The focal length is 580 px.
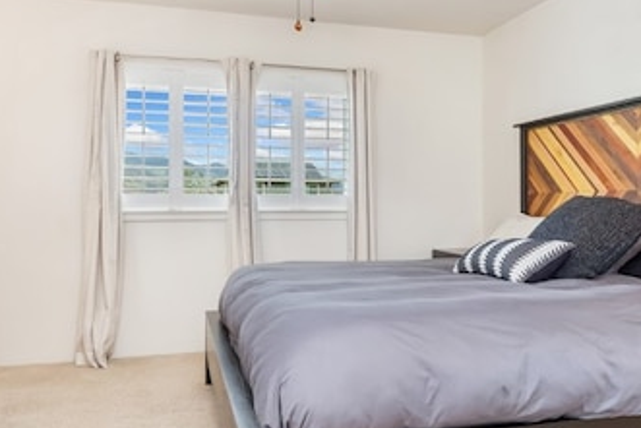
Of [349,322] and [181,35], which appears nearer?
[349,322]

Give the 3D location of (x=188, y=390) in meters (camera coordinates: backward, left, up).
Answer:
(-3.24, 0.73, -0.97)

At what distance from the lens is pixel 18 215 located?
3.84 m

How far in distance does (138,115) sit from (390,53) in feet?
6.35

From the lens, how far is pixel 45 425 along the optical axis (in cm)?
276

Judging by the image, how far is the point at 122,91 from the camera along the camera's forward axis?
3.94m

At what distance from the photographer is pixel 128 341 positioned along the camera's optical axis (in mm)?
3978

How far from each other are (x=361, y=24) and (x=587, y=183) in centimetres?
201

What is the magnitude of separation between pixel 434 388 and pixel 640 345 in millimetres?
694

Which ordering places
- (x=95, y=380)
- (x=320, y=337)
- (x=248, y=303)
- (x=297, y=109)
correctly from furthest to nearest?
(x=297, y=109), (x=95, y=380), (x=248, y=303), (x=320, y=337)

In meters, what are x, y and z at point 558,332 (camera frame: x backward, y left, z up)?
(-1.70, -0.70, -0.35)

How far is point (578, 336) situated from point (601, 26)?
7.90 feet

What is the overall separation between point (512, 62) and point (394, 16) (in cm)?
95

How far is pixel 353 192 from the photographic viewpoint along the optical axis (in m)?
4.28

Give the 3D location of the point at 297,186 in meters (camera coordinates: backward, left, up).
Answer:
(-4.30, 0.17, 0.20)

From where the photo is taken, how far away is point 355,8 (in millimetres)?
4021

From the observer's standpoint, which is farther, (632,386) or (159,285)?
(159,285)

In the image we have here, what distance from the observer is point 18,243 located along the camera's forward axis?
151 inches

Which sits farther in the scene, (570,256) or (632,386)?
(570,256)

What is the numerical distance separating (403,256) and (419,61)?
1544 mm

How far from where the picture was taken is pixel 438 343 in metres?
1.58

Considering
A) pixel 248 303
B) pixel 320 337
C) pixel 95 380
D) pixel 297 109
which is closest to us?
pixel 320 337

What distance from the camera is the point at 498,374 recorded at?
62.1 inches
